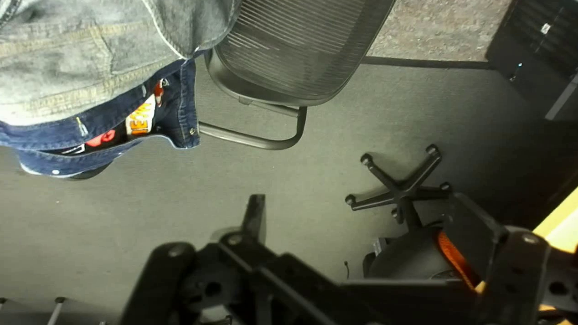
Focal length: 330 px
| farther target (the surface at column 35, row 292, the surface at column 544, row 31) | the surface at column 35, row 292 |
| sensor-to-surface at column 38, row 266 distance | 2.59 meters |
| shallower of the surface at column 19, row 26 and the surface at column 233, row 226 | the surface at column 19, row 26 |
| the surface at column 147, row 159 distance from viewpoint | 1.83 meters |
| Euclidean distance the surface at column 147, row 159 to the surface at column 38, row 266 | 1.62 meters |
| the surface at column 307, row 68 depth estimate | 0.98 meters |
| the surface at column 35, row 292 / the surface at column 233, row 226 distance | 2.01 meters |
